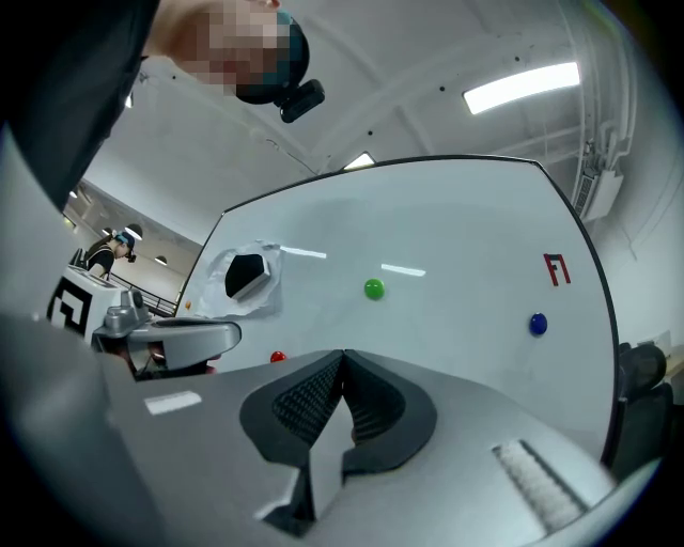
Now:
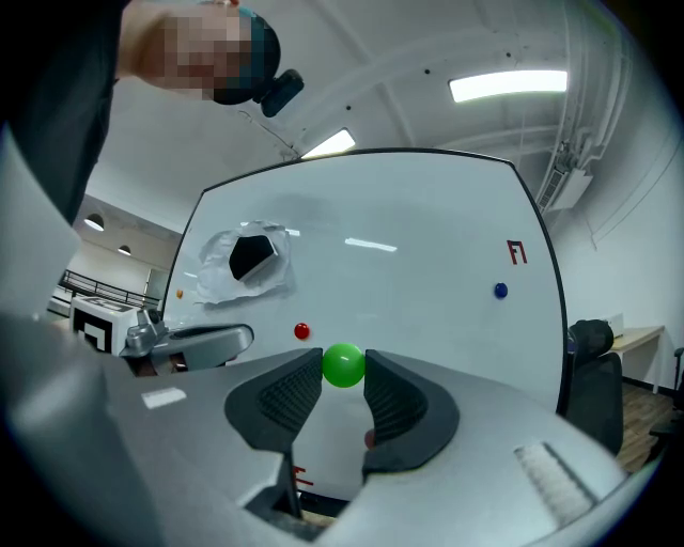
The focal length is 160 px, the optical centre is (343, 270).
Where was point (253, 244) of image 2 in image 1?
[248, 262]
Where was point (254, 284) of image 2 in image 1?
[245, 303]
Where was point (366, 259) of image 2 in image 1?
[358, 282]
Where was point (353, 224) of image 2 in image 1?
[348, 242]
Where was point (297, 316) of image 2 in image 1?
[277, 341]
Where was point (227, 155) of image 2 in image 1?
[258, 181]
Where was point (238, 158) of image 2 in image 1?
[269, 184]
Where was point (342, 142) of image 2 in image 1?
[362, 163]
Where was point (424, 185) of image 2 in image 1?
[435, 193]
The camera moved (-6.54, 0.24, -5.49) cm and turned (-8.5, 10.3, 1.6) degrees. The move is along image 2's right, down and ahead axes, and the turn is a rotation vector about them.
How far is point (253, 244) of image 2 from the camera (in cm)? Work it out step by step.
In image 1: (248, 262)
Lens distortion: too large to triangulate
Depth by eye ≈ 32.4 cm
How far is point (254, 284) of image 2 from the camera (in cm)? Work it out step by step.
In image 1: (245, 303)
Lens distortion: too large to triangulate
Depth by eye ≈ 33.5 cm
